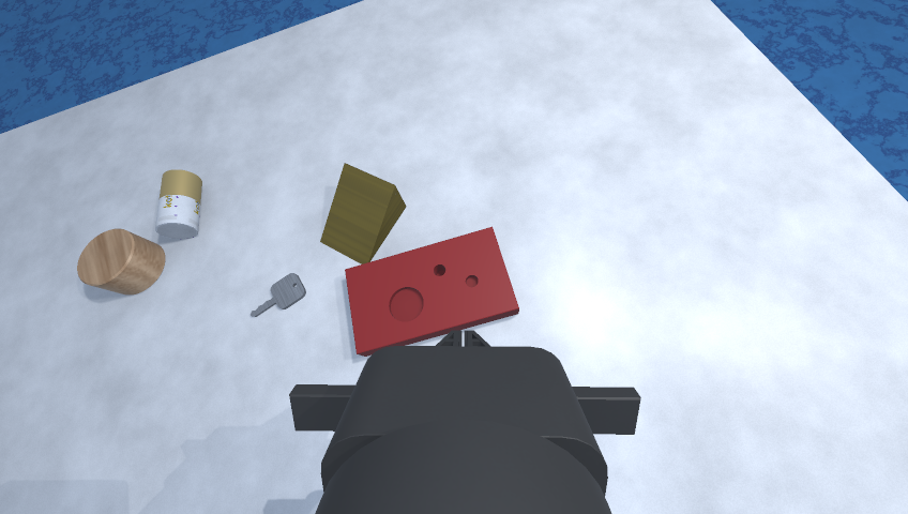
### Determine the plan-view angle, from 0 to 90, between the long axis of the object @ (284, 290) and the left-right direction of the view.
34°

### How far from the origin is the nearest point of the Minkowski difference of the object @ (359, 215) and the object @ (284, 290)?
4 cm

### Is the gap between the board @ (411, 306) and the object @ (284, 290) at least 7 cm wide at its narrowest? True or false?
false

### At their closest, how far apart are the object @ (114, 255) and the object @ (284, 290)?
11 cm

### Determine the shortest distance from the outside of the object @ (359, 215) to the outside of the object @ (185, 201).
12 cm

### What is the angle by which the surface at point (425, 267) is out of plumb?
90°

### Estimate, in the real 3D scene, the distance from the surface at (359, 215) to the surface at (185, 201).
18 cm

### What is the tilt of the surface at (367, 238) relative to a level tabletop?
29°

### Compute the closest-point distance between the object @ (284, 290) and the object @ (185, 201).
10 cm

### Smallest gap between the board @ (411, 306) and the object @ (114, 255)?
20 cm

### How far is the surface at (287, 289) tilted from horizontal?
1°

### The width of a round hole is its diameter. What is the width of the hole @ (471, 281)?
1 cm

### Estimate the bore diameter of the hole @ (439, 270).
1 cm

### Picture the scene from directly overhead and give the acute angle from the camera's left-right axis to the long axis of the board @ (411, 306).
14°

